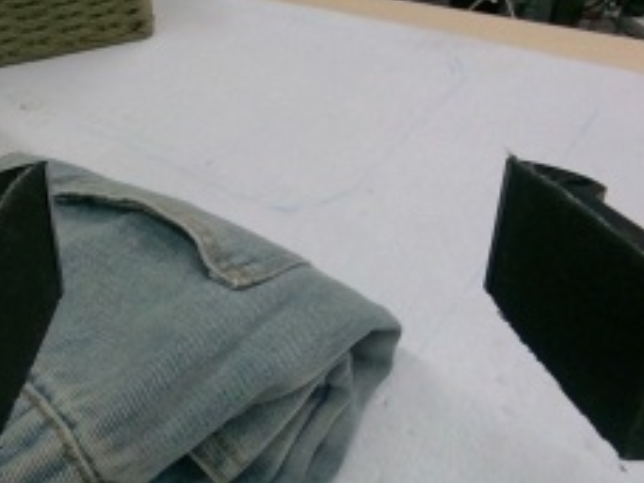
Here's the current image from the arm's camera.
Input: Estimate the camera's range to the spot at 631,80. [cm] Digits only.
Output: 35.7
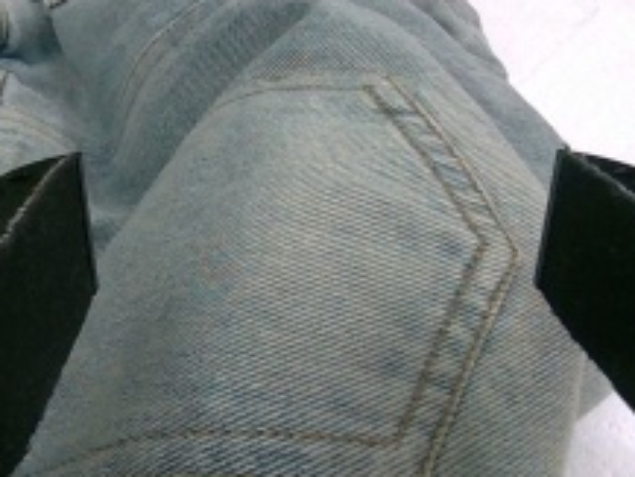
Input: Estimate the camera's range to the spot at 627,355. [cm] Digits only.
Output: 9.3
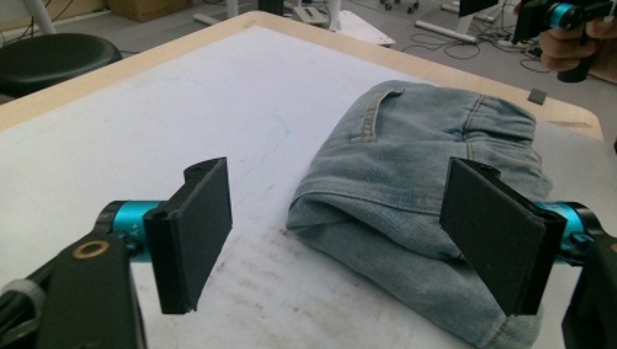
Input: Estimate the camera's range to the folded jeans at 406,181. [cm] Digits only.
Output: 19.7
